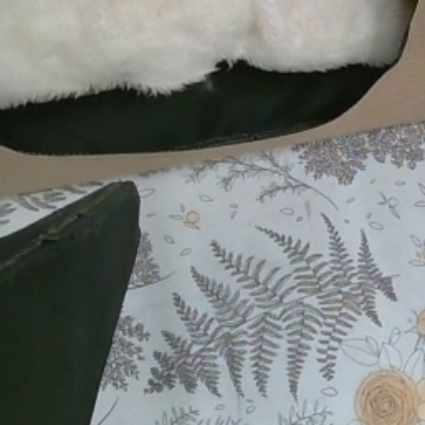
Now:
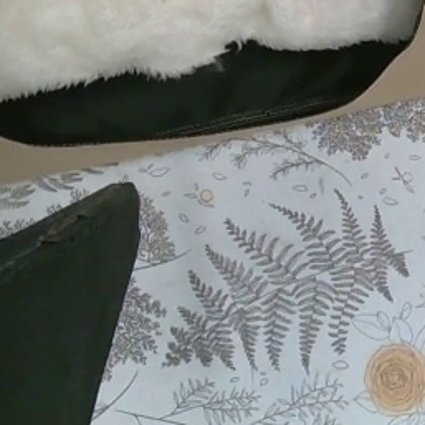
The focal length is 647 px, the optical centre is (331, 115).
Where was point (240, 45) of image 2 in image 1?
[230, 64]
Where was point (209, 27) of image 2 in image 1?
[201, 43]
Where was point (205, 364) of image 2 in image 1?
[190, 391]
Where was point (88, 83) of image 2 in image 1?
[78, 96]
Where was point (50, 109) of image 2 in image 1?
[37, 123]
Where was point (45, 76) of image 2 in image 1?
[36, 86]
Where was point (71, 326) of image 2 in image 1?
on the gripper
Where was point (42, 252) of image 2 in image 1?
on the gripper
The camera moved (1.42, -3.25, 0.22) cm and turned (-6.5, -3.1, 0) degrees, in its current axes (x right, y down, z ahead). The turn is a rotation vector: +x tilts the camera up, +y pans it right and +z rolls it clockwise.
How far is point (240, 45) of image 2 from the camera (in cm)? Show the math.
Match in image 1: (230, 64)
Lens distortion: small
Corrected for the turn = (230, 64) rotated by (6.5, 3.1, 0) degrees = (264, -10)
Parallax in y = -10 - 45 = -55 px
Pixels from centre = -10 - 115 = -125 px
Depth = (focal length * move down - pixels from centre * move ahead) / parallax = (647 * (-3.25) - (-125) * 0.22) / (-55) = (-2102.75 - (-27.5)) / (-55) = -2075.25 / (-55) = 37.7 cm
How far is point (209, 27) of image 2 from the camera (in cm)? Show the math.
Match in image 1: (201, 43)
Lens distortion: small
Corrected for the turn = (201, 43) rotated by (6.5, 3.1, 0) degrees = (235, -32)
Parallax in y = -32 - 27 = -59 px
Pixels from centre = -32 - 115 = -147 px
Depth = (focal length * move down - pixels from centre * move ahead) / parallax = (647 * (-3.25) - (-147) * 0.22) / (-59) = (-2102.75 - (-32.34)) / (-59) = -2070.41 / (-59) = 35.1 cm
